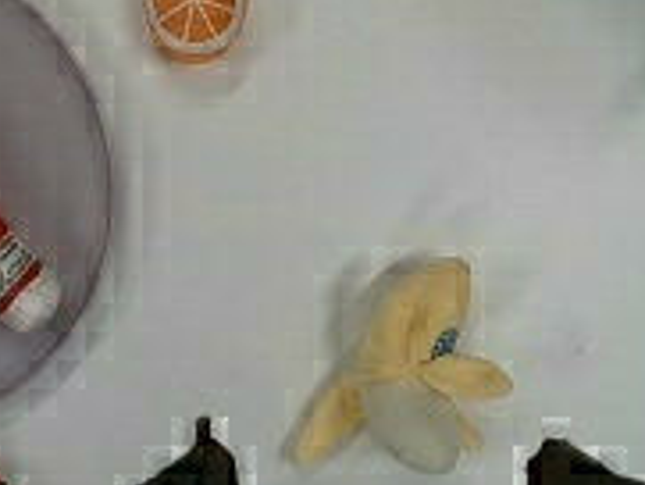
How far away from the viewer does the spot at <447, 123> sit?
Answer: 58.1 centimetres
Is the spot at <130, 240> less than 70 centimetres out from the lens? True or false?
Answer: true
What is the depth value of the spot at <636, 16>?
Answer: 60.5 centimetres
If I'm looking through this camera, how far away is the spot at <329, 279>?
Answer: 56.6 centimetres
distance camera the spot at <301, 361>
Answer: 56.1 centimetres
Depth of the spot at <532, 333> from the viewer?
Answer: 58.1 centimetres
How far from the camera would you say the spot at <579, 212> is?
Answer: 58.8 centimetres
